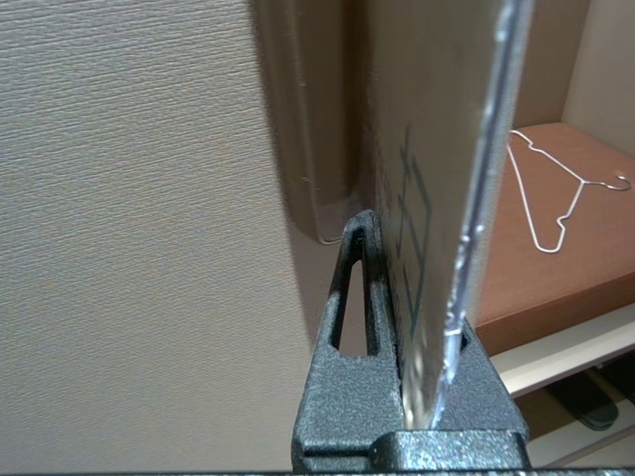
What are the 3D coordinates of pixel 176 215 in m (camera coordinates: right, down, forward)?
(-0.049, -0.008, 0.156)

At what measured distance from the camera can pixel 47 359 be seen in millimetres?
171

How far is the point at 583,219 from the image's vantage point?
2.159 ft

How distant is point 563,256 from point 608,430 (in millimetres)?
488

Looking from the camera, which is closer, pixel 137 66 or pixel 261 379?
pixel 137 66

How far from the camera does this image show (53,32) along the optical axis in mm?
117

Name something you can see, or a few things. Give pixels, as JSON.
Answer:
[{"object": "clamped sign", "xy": [440, 218]}]

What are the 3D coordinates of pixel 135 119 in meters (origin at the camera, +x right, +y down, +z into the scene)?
(-0.055, -0.036, 0.134)

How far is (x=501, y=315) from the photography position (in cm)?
53.4

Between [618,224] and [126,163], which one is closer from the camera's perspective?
[126,163]

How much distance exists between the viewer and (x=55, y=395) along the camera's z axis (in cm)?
18.2

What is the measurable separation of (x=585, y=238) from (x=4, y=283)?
69.5 cm

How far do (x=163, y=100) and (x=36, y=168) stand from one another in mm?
43

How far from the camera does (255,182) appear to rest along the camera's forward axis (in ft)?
0.519

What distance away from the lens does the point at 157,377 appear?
19.5 cm

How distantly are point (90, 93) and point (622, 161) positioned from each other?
36.24 inches

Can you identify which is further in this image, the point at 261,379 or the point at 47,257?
the point at 261,379

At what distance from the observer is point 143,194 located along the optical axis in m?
0.147
